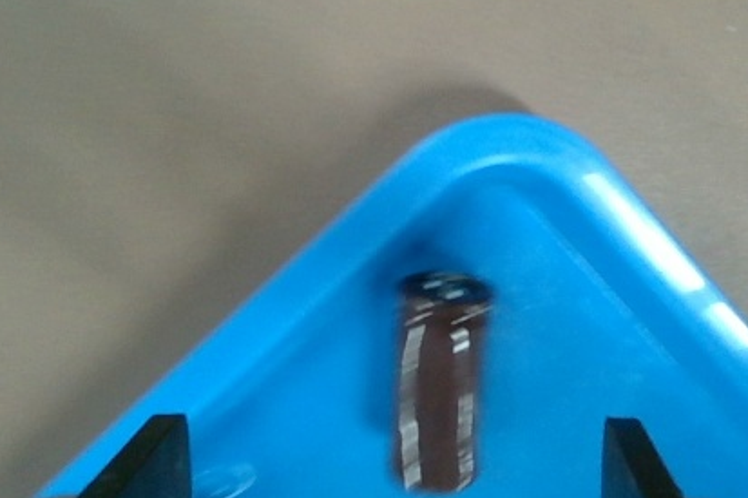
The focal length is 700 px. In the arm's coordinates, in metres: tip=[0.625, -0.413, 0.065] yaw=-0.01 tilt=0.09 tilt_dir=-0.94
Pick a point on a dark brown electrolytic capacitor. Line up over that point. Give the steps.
Dark brown electrolytic capacitor: at (439, 383)
Going straight down, the gripper lands at: (396, 393)
Offset right in the image ≈ 0.012 m
Offset up in the image ≈ 0.004 m
Image right, in the arm's axes = (cos(yaw), sin(yaw)) = (cos(-0.01), sin(-0.01)) = (1.000, -0.010)
Image up, in the arm's axes = (-sin(yaw), cos(yaw)) = (0.010, 1.000)
Move = offset right · image right + offset up · image up = 0.012 · (1.000, -0.010) + 0.004 · (0.010, 1.000) = (0.012, 0.004) m
New position = tip + move = (0.625, -0.413) + (0.012, 0.004) = (0.637, -0.409) m
Length of the move = √(0.012² + 0.004²) = 0.013 m
Lined up already (within 0.02 m)? 0.013 < 0.02, so yes
